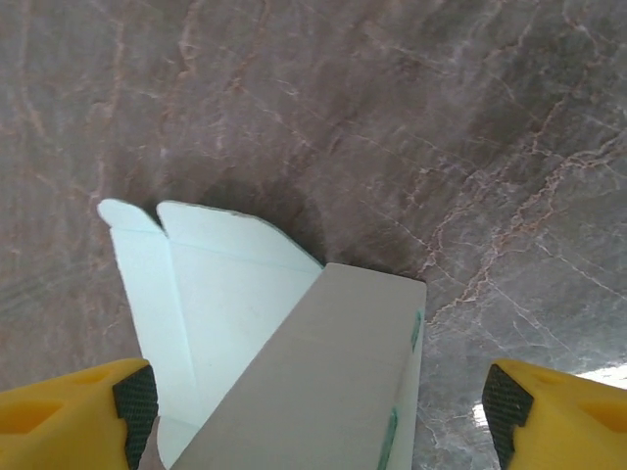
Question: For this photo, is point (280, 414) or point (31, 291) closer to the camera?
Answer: point (280, 414)

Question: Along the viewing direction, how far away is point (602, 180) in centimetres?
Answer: 11.0 cm

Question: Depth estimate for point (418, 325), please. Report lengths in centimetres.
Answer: 12.9 cm

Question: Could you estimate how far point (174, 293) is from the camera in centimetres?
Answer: 22.9 cm

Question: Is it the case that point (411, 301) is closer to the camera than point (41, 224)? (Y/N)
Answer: Y

